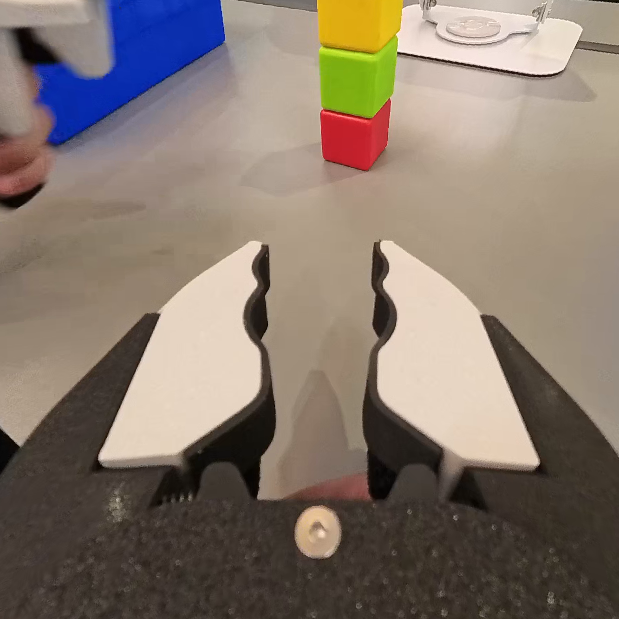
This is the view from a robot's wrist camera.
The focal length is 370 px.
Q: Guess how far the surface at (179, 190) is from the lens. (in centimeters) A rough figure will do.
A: The surface at (179, 190) sits about 29cm away.
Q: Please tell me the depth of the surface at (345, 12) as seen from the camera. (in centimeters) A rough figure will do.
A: About 20cm.
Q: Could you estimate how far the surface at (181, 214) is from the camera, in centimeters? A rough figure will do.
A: Looks like 27cm.
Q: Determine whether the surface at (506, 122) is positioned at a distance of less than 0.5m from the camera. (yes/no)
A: yes
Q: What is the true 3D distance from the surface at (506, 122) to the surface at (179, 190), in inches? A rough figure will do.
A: That's roughly 11in.
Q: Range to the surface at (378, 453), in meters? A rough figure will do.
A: That's 0.08m.
